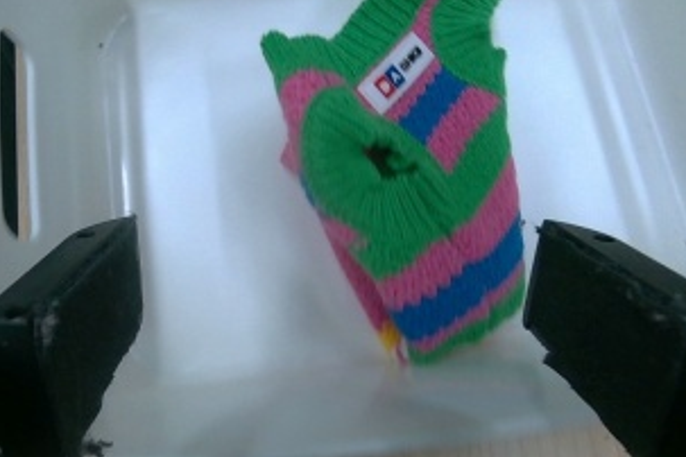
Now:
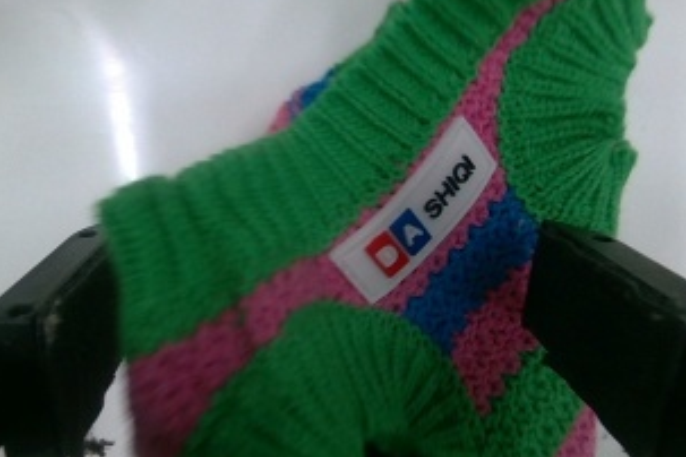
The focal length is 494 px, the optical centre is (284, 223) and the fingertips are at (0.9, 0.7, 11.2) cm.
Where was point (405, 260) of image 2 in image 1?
[394, 90]
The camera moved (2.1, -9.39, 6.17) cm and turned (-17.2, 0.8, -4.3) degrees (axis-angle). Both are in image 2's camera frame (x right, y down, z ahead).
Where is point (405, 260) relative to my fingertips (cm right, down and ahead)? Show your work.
Same point in image 1: (394, 90)
Lens distortion: small
Without the rotation = (394, 90) rotated by (17.2, -0.8, 4.3) degrees = (418, -78)
Shift in y = -78 − 260 = -338 px
Pixels from centre = -78 − 223 = -301 px
Depth = (focal length × move down − pixels from centre × move ahead) / shift = (494 × (-9.39) − (-301) × 6.17) / (-338) = (-4638.66 − (-1857.17)) / (-338) = -2781.49 / (-338) = 8.2 cm
Right of the camera = (x − centre x) × depth / focal length = (405 − 284) × 8.2 / 494 = 2.0 cm
Down from the camera = (y − centre y) × depth / focal length = (260 − 223) × 8.2 / 494 = 0.6 cm
Offset = (right, down, depth) − fingertips = (2.0, 0.6, 8.2) − (0.9, 0.7, 11.2) = (1.1, -0.1, -3.0) cm
If I closed now, would that point be between the fingertips? maybe
